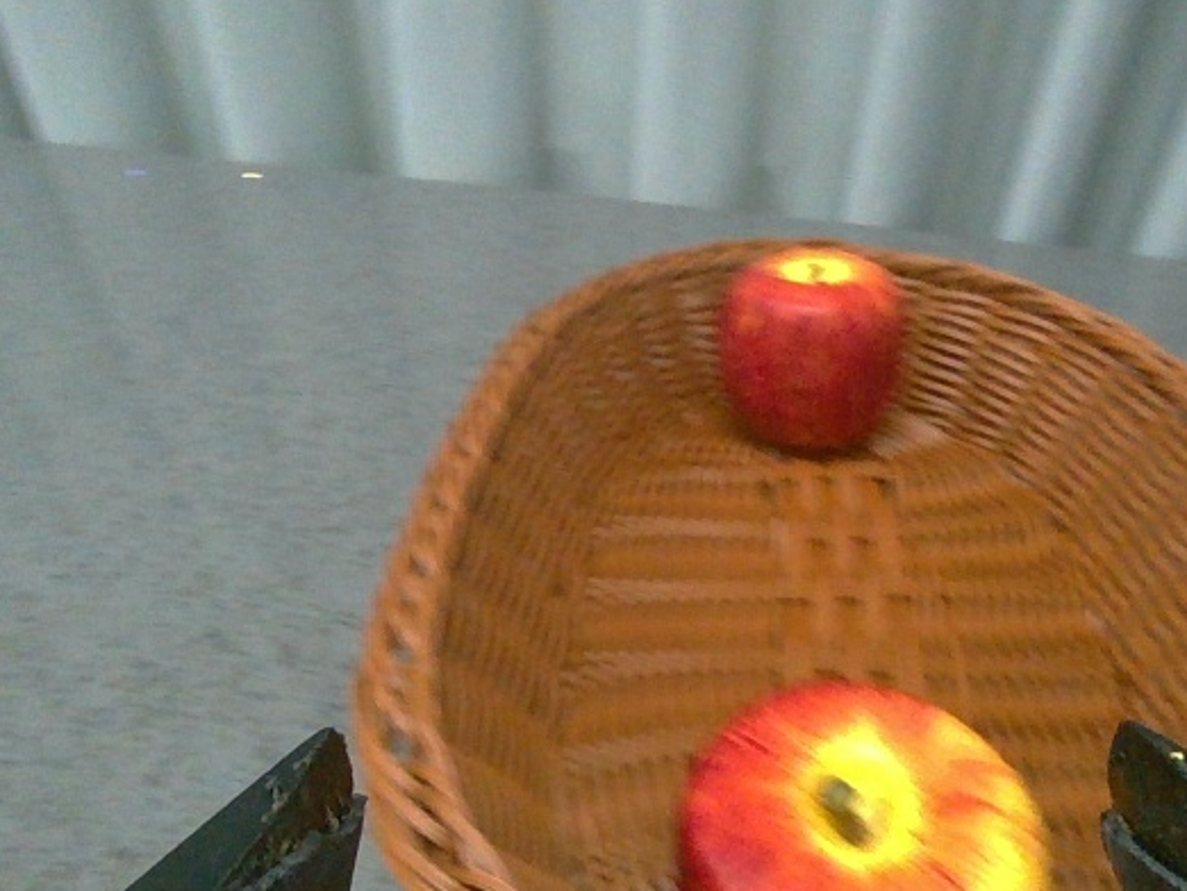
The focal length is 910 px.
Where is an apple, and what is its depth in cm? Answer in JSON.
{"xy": [865, 851], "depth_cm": 15.6}
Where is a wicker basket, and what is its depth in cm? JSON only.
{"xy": [1067, 546], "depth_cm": 31.3}
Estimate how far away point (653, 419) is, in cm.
36.8
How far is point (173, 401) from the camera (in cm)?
41.2
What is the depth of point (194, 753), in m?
0.26
